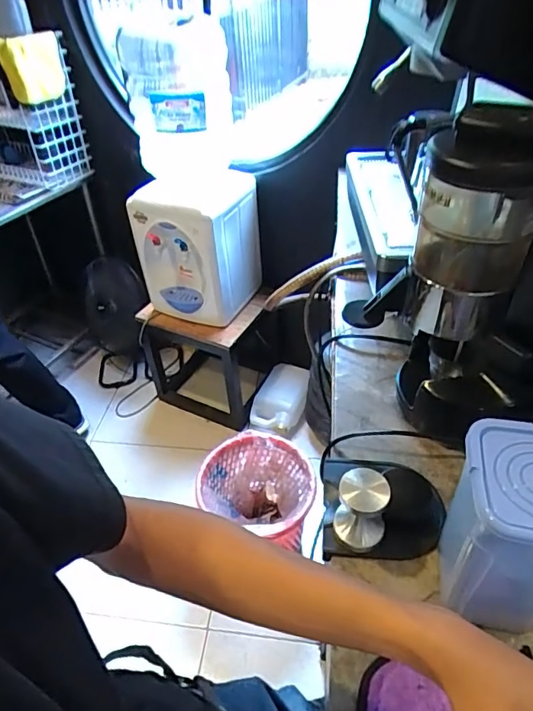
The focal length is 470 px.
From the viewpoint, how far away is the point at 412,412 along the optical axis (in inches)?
25.41

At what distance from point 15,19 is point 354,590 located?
1.683 meters

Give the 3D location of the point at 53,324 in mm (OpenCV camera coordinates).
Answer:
(-952, -138, 2091)

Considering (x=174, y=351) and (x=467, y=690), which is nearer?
(x=467, y=690)

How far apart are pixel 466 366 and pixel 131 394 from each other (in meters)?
1.623

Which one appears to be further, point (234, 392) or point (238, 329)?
point (234, 392)

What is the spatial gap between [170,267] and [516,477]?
1.297 metres

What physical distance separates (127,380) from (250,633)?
1.142m

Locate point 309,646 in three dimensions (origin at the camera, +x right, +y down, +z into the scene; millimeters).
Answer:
(117, 787, 1270)

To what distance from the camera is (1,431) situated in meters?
0.297

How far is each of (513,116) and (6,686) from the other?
21.14 inches

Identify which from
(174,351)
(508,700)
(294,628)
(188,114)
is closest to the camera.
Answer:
(508,700)

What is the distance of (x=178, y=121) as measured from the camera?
3.788ft

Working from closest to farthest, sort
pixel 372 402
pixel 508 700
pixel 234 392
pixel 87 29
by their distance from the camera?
1. pixel 508 700
2. pixel 372 402
3. pixel 87 29
4. pixel 234 392

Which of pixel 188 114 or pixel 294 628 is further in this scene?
pixel 188 114

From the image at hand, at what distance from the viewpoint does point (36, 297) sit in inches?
82.13

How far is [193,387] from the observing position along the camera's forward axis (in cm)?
204.9

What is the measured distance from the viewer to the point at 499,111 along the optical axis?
0.420 m

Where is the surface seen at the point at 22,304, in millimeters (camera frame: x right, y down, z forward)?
(-1084, -226, 2082)

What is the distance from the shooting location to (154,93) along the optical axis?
112.3 cm

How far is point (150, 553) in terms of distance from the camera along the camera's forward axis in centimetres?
34.5

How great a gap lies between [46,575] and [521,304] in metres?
0.561

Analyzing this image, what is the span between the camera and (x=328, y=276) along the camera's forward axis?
37.98 inches
